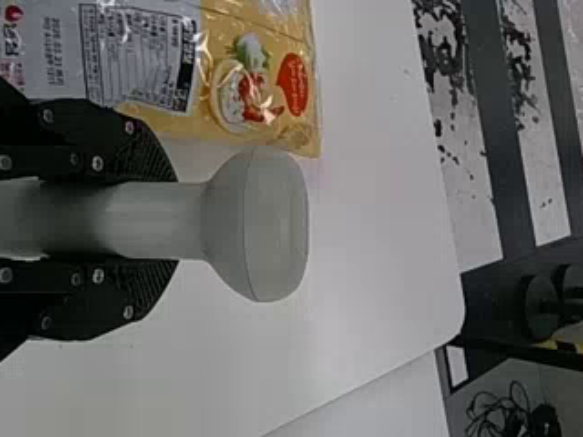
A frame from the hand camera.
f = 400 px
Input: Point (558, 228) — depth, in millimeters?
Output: 2160
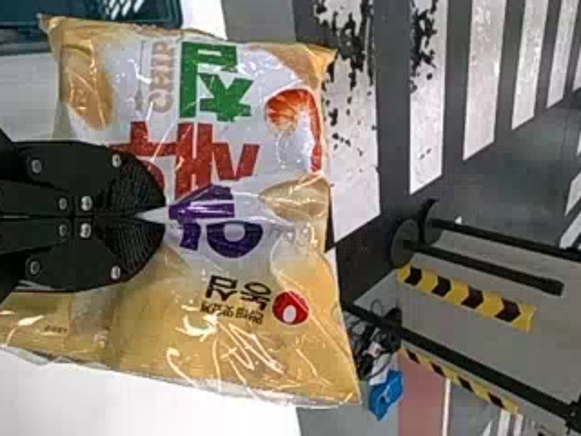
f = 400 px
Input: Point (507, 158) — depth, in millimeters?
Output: 3554
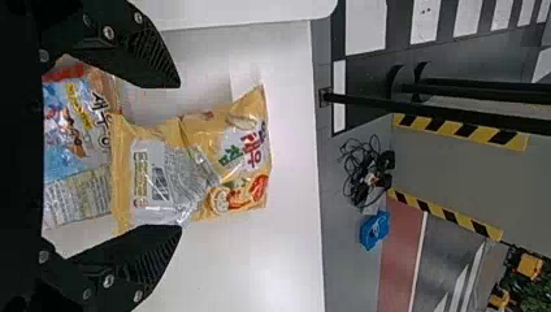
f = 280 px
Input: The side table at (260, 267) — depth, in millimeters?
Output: 530
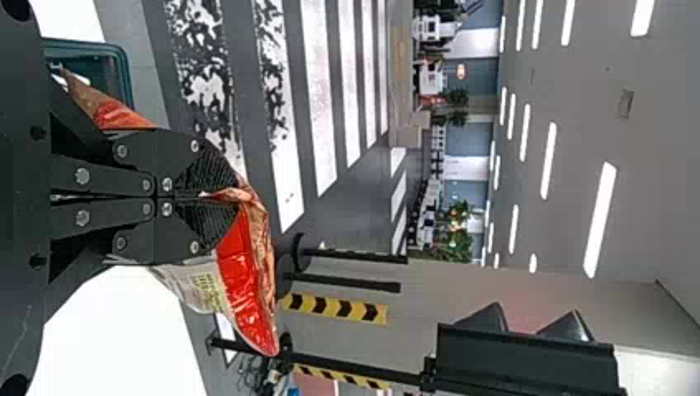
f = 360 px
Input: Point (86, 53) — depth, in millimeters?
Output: 301
